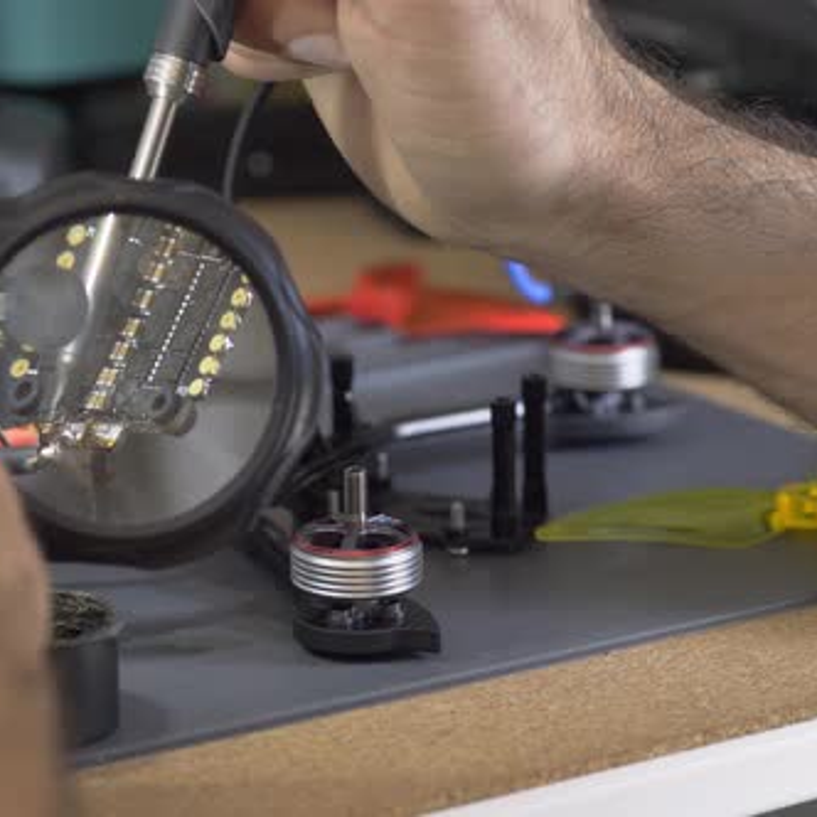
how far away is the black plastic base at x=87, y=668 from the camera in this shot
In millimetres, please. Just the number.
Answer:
748
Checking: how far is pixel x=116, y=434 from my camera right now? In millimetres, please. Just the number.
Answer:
770
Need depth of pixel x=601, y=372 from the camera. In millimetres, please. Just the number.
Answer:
988
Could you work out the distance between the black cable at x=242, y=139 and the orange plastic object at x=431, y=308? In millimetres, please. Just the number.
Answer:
130
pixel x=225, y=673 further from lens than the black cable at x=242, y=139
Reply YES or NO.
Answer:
NO
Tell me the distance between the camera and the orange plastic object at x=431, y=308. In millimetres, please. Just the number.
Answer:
1142
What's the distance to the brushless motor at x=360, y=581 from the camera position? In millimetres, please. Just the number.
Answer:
800
